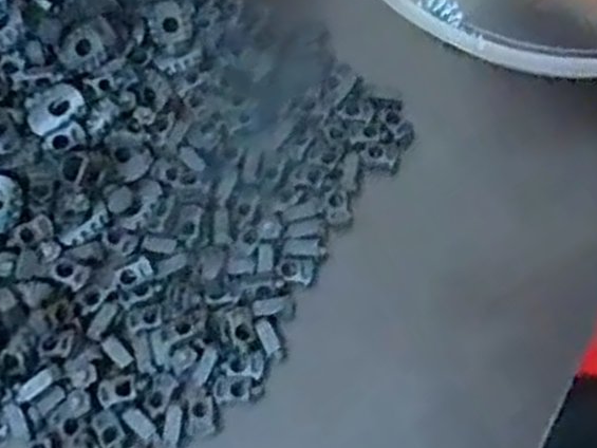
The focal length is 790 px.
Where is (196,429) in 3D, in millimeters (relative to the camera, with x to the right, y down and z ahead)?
(-34, 72, 305)

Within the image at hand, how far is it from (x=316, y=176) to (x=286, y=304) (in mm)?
52

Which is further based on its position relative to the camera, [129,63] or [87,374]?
[129,63]

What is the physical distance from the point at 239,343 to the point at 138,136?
9.6cm

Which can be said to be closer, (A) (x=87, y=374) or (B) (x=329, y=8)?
(A) (x=87, y=374)

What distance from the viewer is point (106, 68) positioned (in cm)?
34.1

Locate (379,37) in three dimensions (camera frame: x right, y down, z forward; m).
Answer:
(0.036, -0.083, 0.347)

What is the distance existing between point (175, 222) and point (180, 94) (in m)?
0.057

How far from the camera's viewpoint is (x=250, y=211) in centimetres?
32.4

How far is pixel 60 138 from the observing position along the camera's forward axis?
1.055 feet

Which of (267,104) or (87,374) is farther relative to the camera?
(267,104)

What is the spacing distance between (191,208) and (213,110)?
0.045m

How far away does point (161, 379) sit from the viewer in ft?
1.011

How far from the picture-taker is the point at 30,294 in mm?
319

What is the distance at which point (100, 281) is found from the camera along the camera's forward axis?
0.327m

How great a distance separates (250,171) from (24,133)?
0.085 meters

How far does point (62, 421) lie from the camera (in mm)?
311

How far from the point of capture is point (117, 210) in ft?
1.089

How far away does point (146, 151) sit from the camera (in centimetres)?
33.9

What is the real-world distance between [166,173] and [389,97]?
0.313ft

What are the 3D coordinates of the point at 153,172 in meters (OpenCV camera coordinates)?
(-0.057, -0.022, 0.335)
